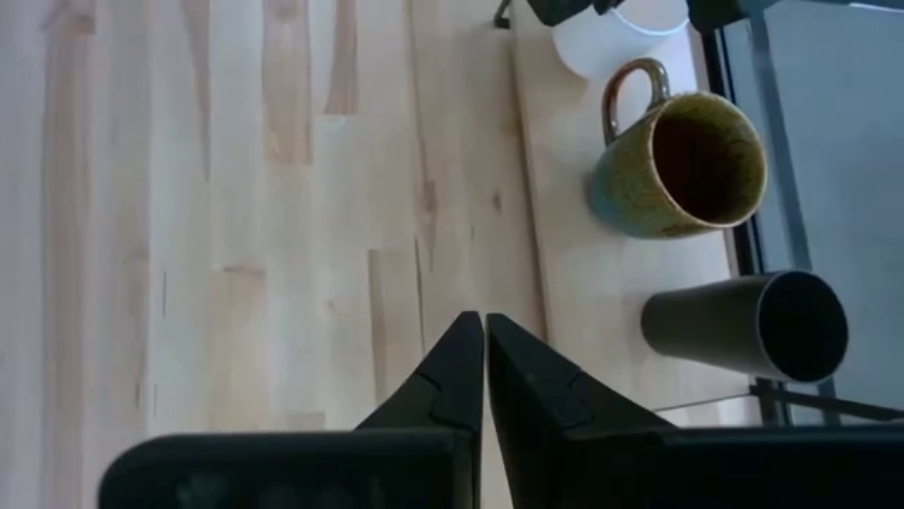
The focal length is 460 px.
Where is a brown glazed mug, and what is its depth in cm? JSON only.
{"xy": [680, 174], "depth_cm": 38.9}
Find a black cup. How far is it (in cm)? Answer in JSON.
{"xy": [773, 311], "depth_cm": 33.8}
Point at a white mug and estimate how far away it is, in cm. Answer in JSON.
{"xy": [601, 41], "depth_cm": 39.1}
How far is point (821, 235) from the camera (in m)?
1.534
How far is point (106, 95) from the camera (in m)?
0.385
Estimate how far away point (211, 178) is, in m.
0.395
